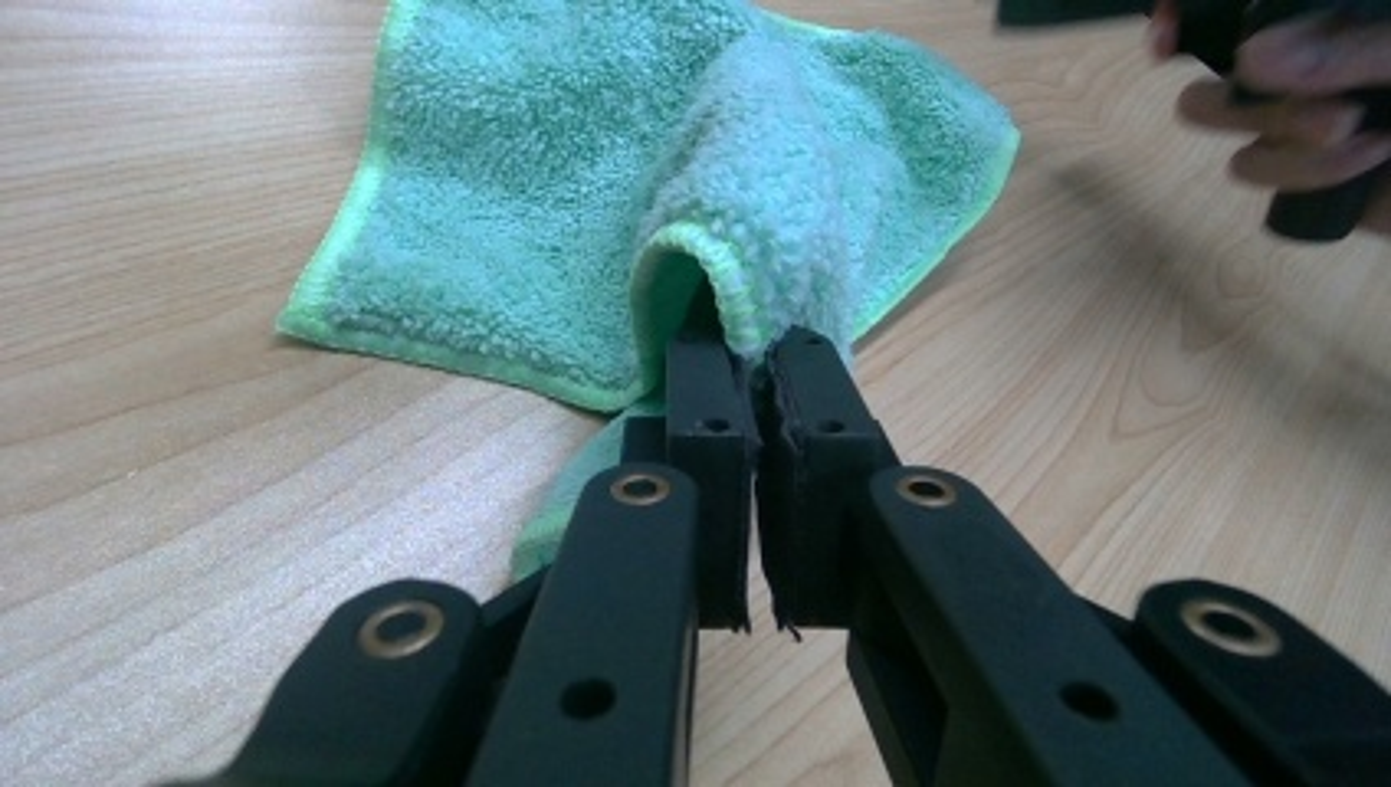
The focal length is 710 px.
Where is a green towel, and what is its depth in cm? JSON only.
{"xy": [634, 149], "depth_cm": 18.6}
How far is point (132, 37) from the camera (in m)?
0.166
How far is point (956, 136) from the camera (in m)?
0.216
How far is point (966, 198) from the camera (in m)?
0.216
